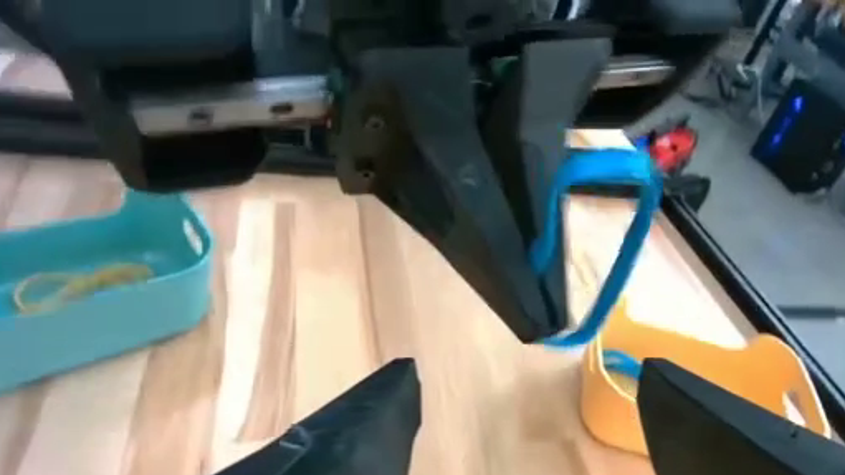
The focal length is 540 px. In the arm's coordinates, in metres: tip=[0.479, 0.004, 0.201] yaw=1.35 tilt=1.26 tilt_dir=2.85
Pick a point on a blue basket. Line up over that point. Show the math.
Blue basket: at (22, 348)
Where the gripper would land: below the picture
Offset right in the picture ≈ -0.220 m
Offset up in the picture ≈ 0.120 m
Picture right, in the arm's axes = (cos(yaw), sin(yaw)) = (cos(1.35), sin(1.35)) = (0.219, 0.976)
Picture up, in the arm's axes = (-sin(yaw), cos(yaw)) = (-0.976, 0.219)
Move = offset right × picture right + offset up × picture up = -0.220 × (0.219, 0.976) + 0.120 × (-0.976, 0.219) = (-0.165, -0.188) m
Goal = tip + move = (0.479, 0.004) + (-0.165, -0.188) = (0.314, -0.184) m
Length of the move = √((-0.165)² + (-0.188)²) = 0.250 m
Lined up already (within 0.02 m)? 0.250 ≥ 0.02, so no
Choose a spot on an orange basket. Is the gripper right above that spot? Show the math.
Orange basket: at (758, 371)
Where the gripper would land: below the picture
Offset right in the picture ≈ 0.235 m
Offset up in the picture ≈ 0.205 m
Picture right, in the arm's axes = (cos(yaw), sin(yaw)) = (cos(1.35), sin(1.35)) = (0.219, 0.976)
Picture up, in the arm's axes = (-sin(yaw), cos(yaw)) = (-0.976, 0.219)
Move = offset right × picture right + offset up × picture up = 0.235 × (0.219, 0.976) + 0.205 × (-0.976, 0.219) = (-0.149, 0.274) m
Goal = tip + move = (0.479, 0.004) + (-0.149, 0.274) = (0.330, 0.278) m
Length of the move = √((-0.149)² + 0.274²) = 0.312 m
Lined up (within 0.02 m)? 0.312 ≥ 0.02, so no
